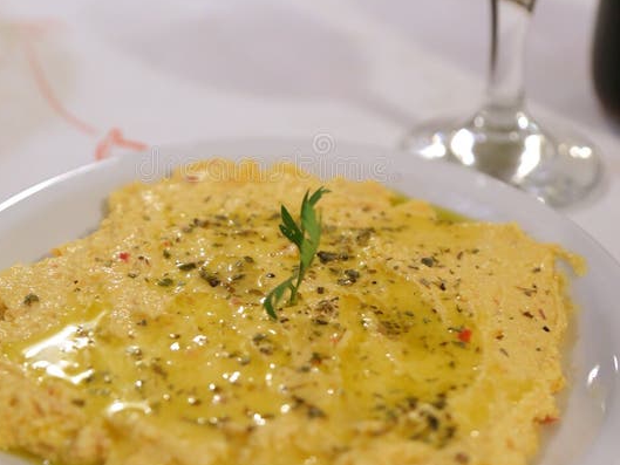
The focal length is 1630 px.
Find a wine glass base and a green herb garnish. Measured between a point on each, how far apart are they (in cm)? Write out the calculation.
Wine glass base: pixel (516, 156), depth ≈ 52.9 cm
Green herb garnish: pixel (302, 245), depth ≈ 42.3 cm
Offset across the image ≈ 7.5 cm
Depth offset = 52.9 - 42.3 = 10.6 cm
Straight-line distance = √(offset across the image² + depth offset²) = √(7.5² + 10.6²) = 13.0 cm
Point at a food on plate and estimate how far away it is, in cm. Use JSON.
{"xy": [281, 360], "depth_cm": 39.8}
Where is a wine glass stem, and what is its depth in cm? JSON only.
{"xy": [509, 39], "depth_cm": 58.6}
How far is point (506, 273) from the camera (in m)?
0.43
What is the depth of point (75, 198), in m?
0.46
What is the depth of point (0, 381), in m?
0.39
